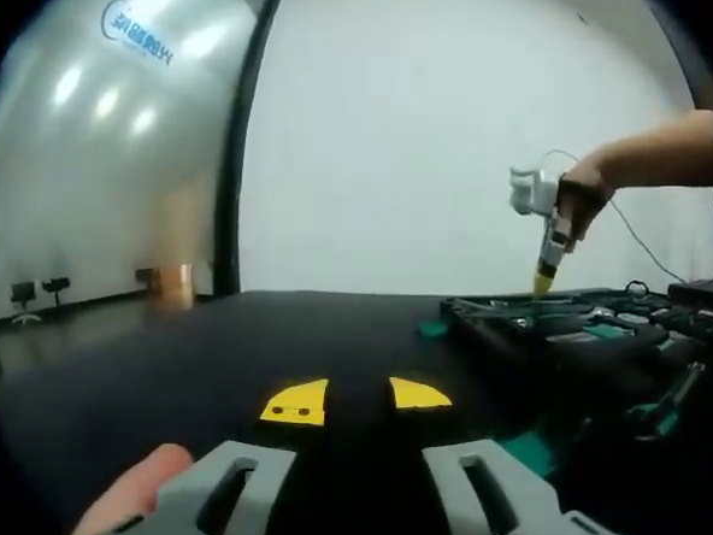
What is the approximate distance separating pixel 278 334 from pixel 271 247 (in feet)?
1.30

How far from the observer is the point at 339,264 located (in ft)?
2.08

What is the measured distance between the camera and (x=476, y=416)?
0.10 m

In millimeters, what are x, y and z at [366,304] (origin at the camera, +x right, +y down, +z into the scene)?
(20, 72, 501)

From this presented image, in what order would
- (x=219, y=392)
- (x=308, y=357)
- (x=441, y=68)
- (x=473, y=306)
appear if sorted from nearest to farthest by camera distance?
(x=219, y=392), (x=308, y=357), (x=473, y=306), (x=441, y=68)

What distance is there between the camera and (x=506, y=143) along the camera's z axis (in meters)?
0.57

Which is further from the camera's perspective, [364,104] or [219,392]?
[364,104]

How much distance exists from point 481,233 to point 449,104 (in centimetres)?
37.4

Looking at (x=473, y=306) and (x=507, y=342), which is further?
(x=473, y=306)

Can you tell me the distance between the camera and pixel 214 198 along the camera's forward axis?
1.920ft

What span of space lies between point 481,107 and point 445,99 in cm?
11.1

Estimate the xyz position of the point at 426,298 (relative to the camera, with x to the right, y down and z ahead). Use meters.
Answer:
(0.162, 0.071, 0.570)

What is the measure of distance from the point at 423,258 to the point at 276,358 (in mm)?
505

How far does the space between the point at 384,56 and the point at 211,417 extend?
882 millimetres

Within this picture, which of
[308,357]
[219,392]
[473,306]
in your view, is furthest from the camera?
[473,306]

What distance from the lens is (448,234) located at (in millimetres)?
604

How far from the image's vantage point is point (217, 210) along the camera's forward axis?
0.60m

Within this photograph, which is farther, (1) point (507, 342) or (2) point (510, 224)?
(2) point (510, 224)

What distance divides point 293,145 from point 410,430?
70.0 centimetres

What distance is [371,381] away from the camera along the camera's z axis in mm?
143

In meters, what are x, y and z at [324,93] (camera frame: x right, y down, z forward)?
(-0.091, -0.496, 0.602)

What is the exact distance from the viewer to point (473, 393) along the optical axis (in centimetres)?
12.0

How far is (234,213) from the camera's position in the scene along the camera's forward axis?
62.8 centimetres
